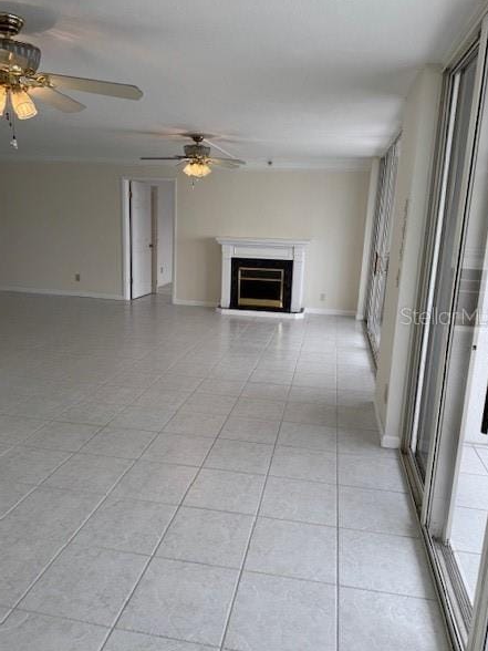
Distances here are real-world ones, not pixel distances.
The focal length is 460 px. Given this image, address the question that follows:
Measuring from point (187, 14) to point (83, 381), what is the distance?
9.54ft

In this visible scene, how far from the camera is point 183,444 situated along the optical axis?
2.93 meters

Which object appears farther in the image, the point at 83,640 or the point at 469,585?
the point at 469,585

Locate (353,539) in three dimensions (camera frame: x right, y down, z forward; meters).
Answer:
(0.49, 0.96, 2.10)

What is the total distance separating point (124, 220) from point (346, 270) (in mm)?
3628

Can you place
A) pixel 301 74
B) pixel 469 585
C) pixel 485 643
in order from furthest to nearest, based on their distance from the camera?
1. pixel 301 74
2. pixel 469 585
3. pixel 485 643

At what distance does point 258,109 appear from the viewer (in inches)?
147

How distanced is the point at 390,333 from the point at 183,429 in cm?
153

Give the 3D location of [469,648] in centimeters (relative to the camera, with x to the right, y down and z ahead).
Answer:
(68, 97, 143)

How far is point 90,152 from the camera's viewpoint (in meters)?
6.55

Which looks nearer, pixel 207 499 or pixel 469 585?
pixel 469 585

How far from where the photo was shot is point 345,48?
2408 mm

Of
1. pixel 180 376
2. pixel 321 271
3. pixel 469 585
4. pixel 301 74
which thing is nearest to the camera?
pixel 469 585

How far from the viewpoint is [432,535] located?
2.12 m

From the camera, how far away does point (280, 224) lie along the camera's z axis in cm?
710

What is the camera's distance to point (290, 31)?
2230 mm

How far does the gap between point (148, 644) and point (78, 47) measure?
282 centimetres

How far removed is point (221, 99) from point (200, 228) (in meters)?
3.93

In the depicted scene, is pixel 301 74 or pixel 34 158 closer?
pixel 301 74

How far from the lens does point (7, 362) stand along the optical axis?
4.38 metres

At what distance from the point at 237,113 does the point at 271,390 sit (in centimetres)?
237

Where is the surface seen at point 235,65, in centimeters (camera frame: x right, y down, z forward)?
(-5, -156, 275)

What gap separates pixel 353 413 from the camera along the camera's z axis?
3.53 meters
